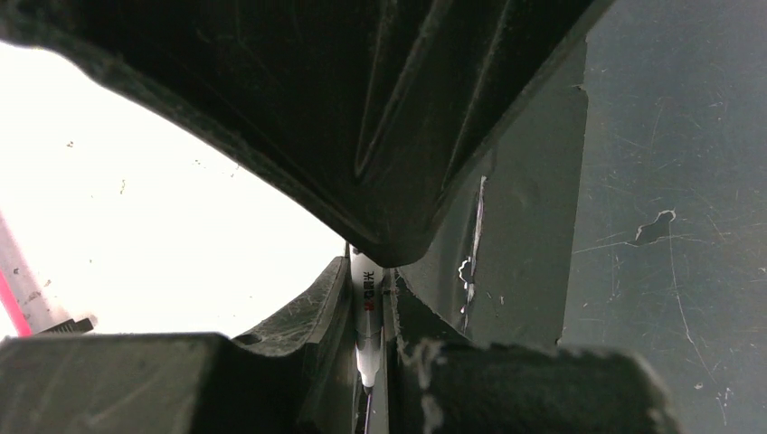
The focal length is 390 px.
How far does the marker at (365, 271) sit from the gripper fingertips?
~2.3 cm.
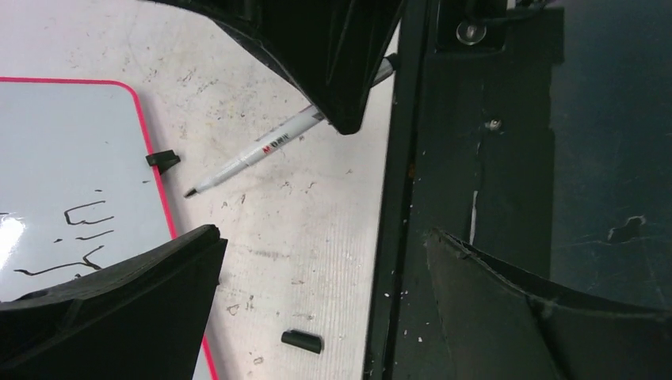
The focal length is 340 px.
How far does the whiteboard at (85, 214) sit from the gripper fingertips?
~30.6 cm.
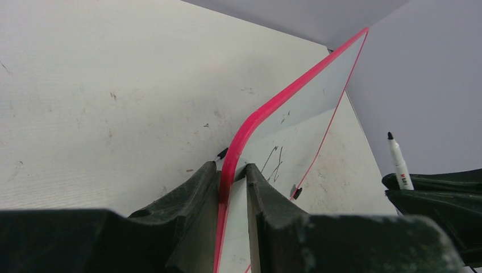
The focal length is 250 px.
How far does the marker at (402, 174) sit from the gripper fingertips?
~16.4 cm.
